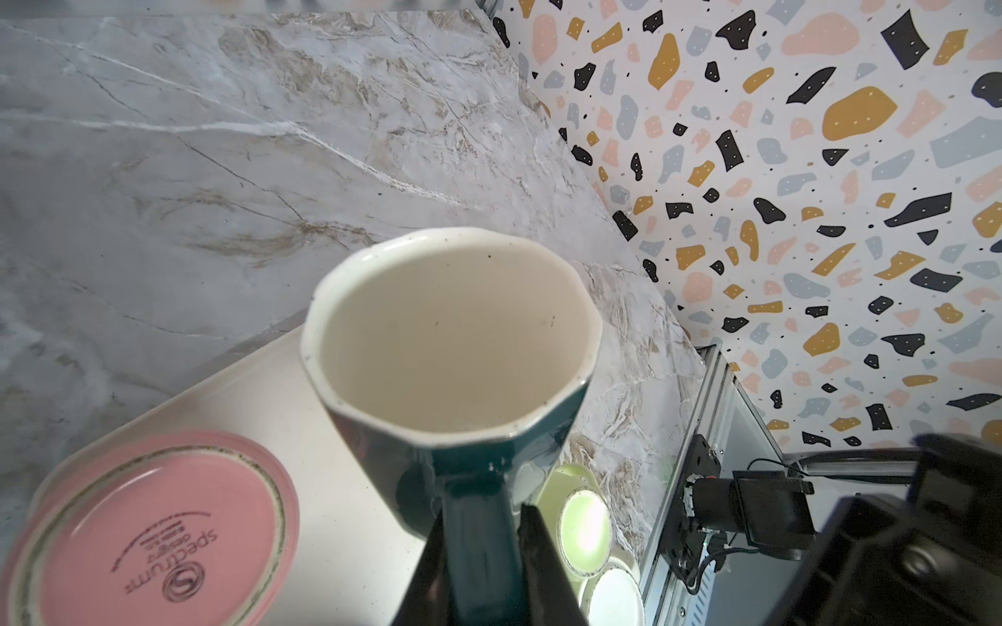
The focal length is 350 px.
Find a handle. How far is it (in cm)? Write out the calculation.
Position in the image: (481, 542)
Edges: (446, 556), (517, 547)
Apparent size = sqrt((517 - 446)^2 + (556 - 547)^2) = 72 px
Physical size ≈ 1.4 cm
Distance from the camera = focal length * physical size / apparent size = 350 * 1.4 / 72 = 6.8 cm
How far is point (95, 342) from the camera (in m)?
0.223
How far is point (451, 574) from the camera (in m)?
0.065
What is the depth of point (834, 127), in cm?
47.6
